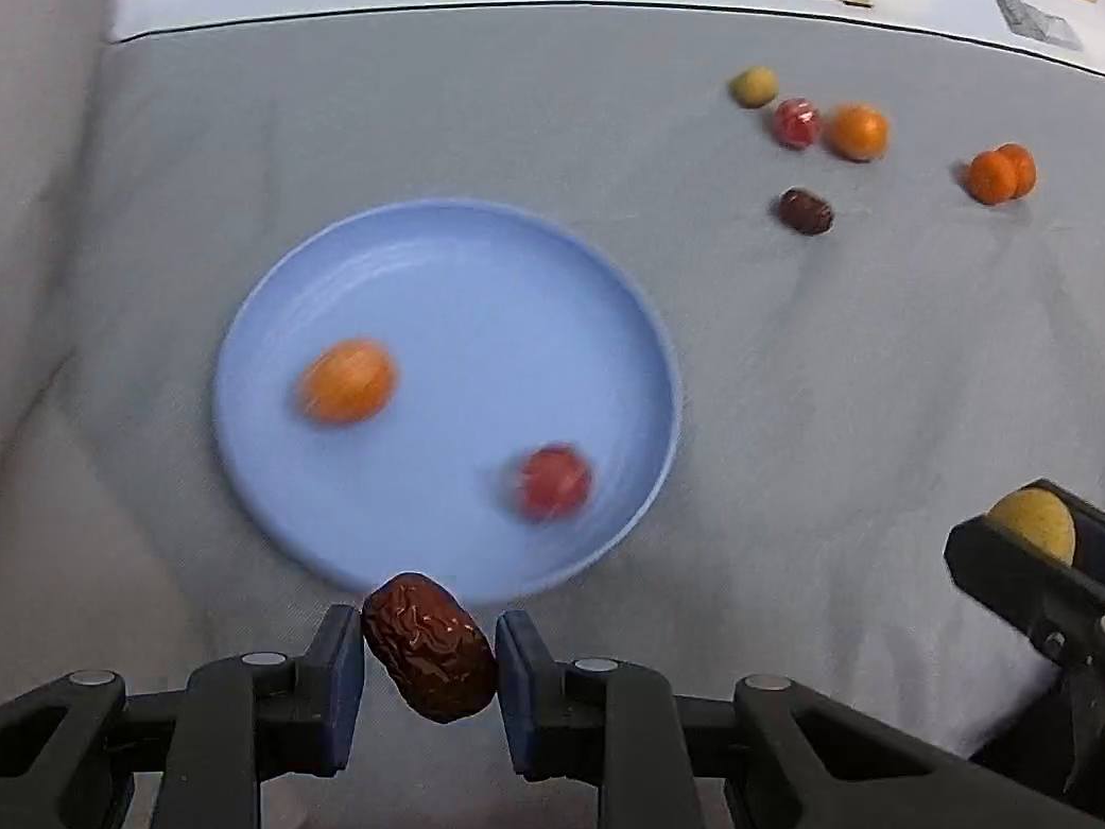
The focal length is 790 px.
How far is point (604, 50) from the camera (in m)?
0.47
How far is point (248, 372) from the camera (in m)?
0.34
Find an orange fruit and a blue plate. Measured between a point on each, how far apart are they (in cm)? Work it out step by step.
Orange fruit: at (347, 384), depth: about 32.5 cm
Blue plate: at (518, 337), depth: about 36.3 cm
Offset in the image plane: about 7.9 cm
Depth offset = 36.3 - 32.5 = 3.8 cm
Straight-line distance = sqrt(offset in the image plane^2 + depth offset^2) = sqrt(7.9^2 + 3.8^2) = 8.8 cm
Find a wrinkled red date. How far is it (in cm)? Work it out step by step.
Pixel: (435, 653)
Opposite edges: (391, 675), (473, 620)
Size in the image = sqrt((473 - 391)^2 + (675 - 620)^2) = 99 px
Actual size: about 1.8 cm
Depth = focal length * actual size / size in the image = 790 * 1.8 / 99 = 14.4 cm
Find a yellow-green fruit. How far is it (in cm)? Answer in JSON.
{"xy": [1031, 514], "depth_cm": 14.8}
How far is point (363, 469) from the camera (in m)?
0.34
